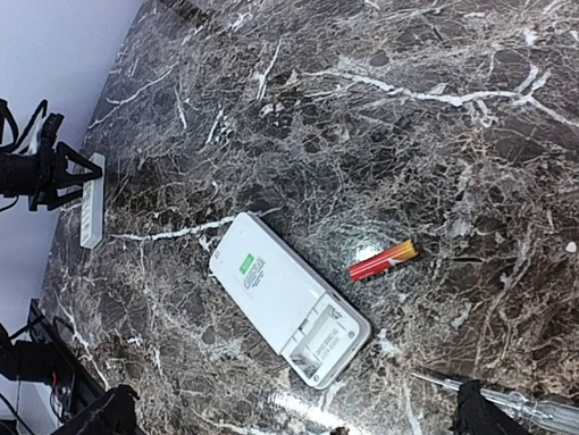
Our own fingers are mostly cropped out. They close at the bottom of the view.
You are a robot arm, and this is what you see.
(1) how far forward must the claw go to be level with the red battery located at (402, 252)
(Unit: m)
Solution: roughly 0.125 m
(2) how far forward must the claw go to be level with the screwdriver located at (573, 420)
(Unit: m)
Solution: roughly 0.021 m
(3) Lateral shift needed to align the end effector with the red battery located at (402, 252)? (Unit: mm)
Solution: 62 mm right
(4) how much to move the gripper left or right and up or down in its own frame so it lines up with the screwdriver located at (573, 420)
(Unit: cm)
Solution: 13.7 cm right, then 6.1 cm down
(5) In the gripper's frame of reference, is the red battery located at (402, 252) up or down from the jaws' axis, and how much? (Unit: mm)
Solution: 23 mm down
